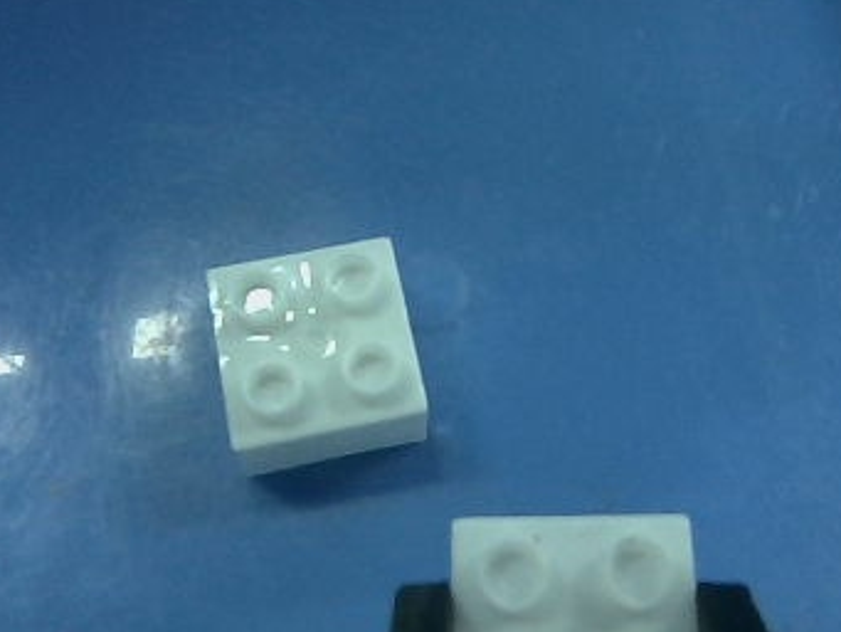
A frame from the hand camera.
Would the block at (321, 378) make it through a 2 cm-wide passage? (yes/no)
no

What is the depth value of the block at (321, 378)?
Its depth is about 18.7 cm.

